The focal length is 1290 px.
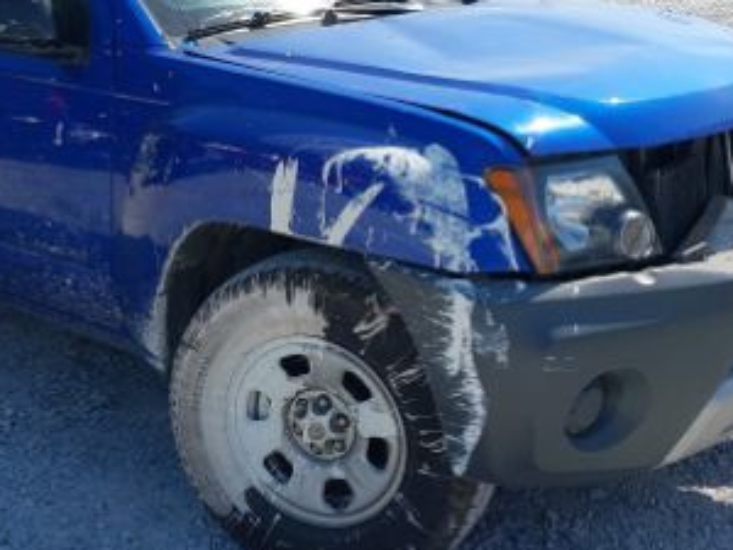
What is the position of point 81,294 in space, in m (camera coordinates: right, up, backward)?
(-0.85, -0.06, -3.83)

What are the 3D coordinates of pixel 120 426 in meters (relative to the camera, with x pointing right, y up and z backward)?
(-0.83, -0.51, -4.35)

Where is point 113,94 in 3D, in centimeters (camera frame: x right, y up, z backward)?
(-70, 50, -351)

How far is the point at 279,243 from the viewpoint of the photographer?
3.44 m

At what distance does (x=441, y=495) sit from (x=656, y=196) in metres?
0.92

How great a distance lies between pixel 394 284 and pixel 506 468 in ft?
1.57

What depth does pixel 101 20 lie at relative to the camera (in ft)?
11.6

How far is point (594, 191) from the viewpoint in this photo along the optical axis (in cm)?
300

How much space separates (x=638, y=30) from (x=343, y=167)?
1.19 meters

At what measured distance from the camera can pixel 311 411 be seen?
130 inches

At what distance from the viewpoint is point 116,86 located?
11.5ft

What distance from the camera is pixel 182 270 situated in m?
3.52

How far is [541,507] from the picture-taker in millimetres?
3787

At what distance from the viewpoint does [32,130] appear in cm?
375

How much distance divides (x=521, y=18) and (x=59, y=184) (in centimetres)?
144

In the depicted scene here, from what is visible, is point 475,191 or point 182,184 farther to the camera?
point 182,184

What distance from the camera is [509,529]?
145 inches

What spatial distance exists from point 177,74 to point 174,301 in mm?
647

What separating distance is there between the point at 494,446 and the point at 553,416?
0.15 metres

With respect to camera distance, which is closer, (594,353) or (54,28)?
(594,353)

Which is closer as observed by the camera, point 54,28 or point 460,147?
point 460,147
